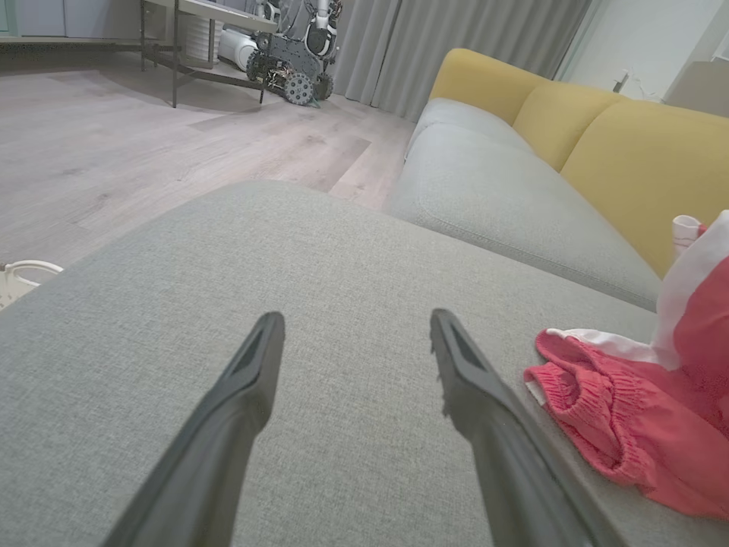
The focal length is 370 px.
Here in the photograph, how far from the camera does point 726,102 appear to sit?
1261mm

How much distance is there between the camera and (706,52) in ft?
4.87

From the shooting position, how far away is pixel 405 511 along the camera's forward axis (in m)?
0.19

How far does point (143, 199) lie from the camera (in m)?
1.05

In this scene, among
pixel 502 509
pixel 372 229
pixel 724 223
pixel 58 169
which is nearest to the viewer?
pixel 502 509

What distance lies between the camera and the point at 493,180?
89.5 cm

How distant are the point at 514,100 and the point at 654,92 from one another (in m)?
0.99

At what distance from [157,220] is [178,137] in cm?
134.2

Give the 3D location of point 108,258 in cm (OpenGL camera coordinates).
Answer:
(-20.9, 1.2, -29.5)

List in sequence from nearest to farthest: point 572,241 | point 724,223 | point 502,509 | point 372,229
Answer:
1. point 502,509
2. point 724,223
3. point 372,229
4. point 572,241

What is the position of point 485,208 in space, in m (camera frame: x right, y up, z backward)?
(0.232, 0.124, -0.726)

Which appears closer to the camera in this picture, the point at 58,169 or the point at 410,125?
the point at 58,169

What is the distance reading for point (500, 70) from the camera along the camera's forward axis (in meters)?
2.54

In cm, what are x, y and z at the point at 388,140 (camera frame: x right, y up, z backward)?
(16.2, 90.3, -258.8)

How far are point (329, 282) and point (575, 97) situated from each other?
6.310 ft

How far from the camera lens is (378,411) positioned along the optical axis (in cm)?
23.3

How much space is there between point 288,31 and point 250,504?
10.613 ft

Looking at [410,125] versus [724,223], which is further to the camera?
[410,125]

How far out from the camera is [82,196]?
0.97m

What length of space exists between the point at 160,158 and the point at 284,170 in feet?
1.51

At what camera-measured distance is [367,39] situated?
3.29 metres

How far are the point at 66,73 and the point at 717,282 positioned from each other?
243.2 centimetres

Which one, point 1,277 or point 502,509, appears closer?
point 502,509
